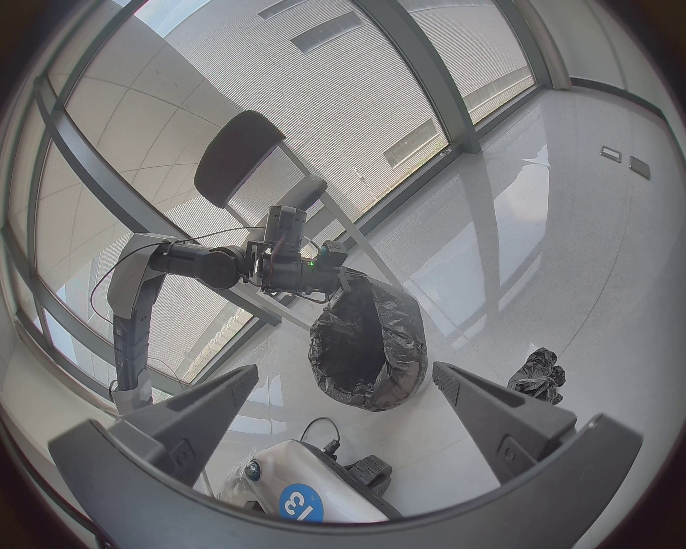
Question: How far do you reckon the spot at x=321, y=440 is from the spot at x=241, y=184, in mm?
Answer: 951mm

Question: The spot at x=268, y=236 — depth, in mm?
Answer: 251mm

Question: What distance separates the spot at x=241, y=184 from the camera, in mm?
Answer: 620mm

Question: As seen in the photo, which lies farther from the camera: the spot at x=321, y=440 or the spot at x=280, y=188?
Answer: the spot at x=280, y=188

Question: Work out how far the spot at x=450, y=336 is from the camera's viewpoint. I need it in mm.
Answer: 442mm

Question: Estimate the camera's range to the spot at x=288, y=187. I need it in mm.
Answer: 725mm

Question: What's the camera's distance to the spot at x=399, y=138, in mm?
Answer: 810mm

